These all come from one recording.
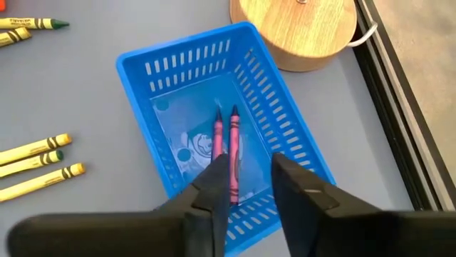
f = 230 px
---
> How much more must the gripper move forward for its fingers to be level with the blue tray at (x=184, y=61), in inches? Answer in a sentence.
In the pointing direction, the distance still to close between the jaws and the blue tray at (x=184, y=61) is 4.0 in.
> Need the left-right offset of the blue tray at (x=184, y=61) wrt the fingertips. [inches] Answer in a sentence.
Taken left-right from the claw, the blue tray at (x=184, y=61) is located 1.8 in to the left.
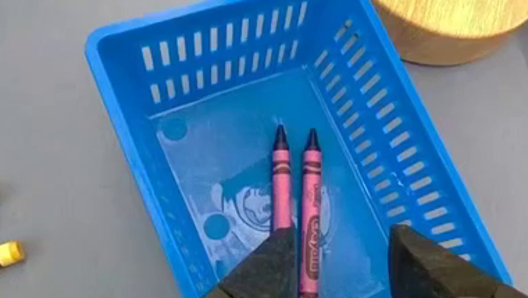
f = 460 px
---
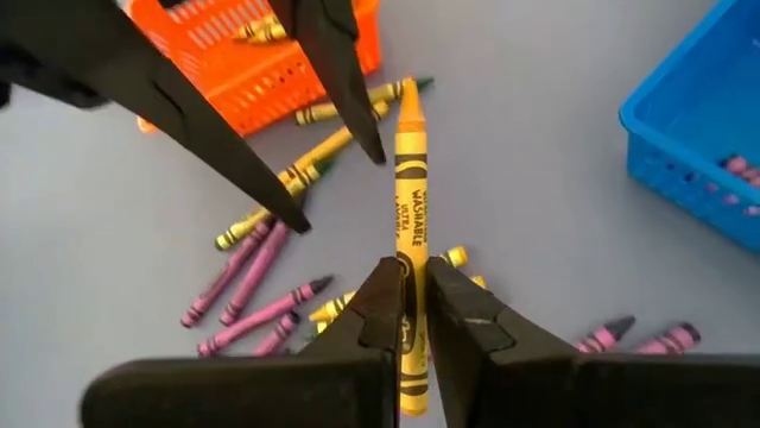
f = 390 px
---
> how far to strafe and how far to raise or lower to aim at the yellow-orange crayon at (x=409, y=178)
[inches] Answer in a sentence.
For a straight-on approach to the yellow-orange crayon at (x=409, y=178), shift the end effector 0.1 in to the left and 1.1 in up.
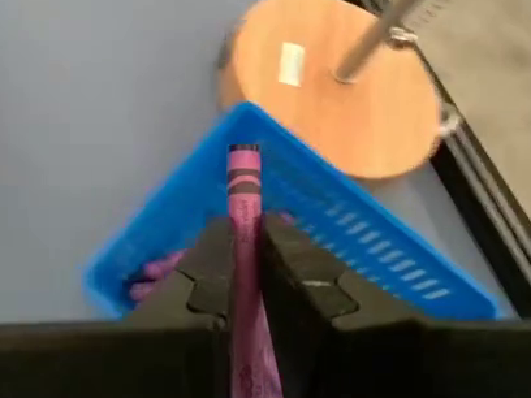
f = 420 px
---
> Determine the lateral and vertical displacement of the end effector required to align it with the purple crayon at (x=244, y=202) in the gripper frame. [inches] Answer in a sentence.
Relative to where the gripper currently aims, the purple crayon at (x=244, y=202) lies 0.0 in to the left and 0.5 in up.
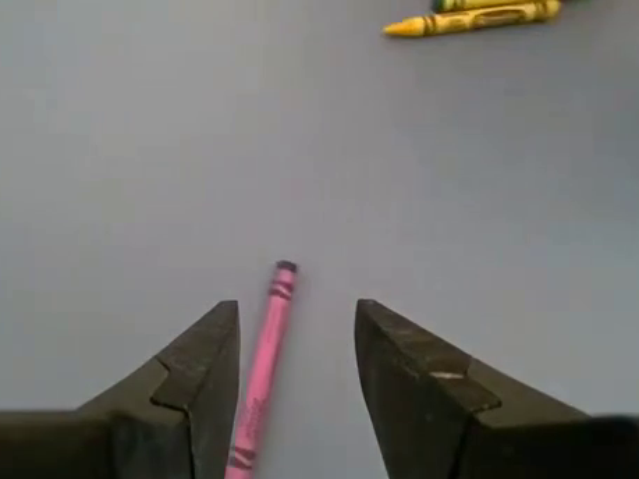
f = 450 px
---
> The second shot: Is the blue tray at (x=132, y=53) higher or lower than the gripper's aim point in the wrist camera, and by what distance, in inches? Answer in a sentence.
Viewed through the wrist-mounted camera, the blue tray at (x=132, y=53) is displaced vertically from the gripper's boresight by 1.5 in up.
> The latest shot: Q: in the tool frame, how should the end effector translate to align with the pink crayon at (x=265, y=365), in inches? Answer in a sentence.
Centering the claw on the pink crayon at (x=265, y=365) means moving it 0.3 in to the left and 1.6 in down.
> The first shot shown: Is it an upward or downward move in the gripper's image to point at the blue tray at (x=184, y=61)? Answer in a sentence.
In image space, the end effector points at the blue tray at (x=184, y=61) after moving up.
